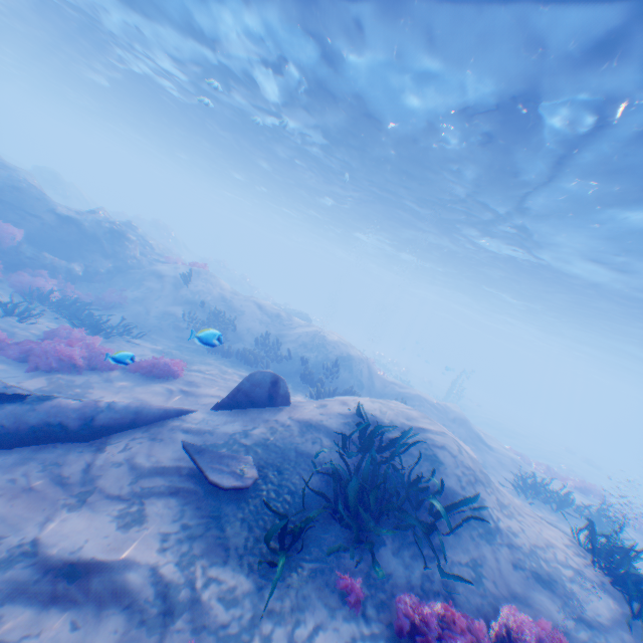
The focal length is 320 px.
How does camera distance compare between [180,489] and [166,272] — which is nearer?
[180,489]

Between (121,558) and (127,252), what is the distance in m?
17.7

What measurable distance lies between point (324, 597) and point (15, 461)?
5.32 metres

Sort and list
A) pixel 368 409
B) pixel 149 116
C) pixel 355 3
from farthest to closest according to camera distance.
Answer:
pixel 149 116
pixel 355 3
pixel 368 409

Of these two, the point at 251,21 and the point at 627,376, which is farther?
the point at 627,376

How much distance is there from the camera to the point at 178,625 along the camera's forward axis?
11.6 ft

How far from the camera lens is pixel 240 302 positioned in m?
18.3

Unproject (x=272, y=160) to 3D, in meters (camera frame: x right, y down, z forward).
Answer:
(-3.82, -12.63, 25.17)

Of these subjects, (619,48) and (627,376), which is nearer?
(619,48)

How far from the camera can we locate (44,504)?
15.0 feet

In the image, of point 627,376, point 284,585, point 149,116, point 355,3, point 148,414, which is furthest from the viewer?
point 627,376

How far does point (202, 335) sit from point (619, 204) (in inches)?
602

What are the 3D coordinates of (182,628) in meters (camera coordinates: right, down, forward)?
(-1.52, 3.36, 3.52)

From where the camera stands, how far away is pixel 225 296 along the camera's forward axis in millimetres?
18250

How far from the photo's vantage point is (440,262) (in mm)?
32562

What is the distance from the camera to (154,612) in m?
3.61

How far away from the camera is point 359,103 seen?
43.3ft

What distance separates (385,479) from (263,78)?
16.8 metres

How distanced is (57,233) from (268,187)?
2277cm

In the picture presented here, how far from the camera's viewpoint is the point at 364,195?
926 inches

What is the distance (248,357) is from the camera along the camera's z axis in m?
14.5

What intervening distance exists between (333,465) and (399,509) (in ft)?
4.31

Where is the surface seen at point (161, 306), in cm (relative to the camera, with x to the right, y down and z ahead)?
(-817, -74, 1639)
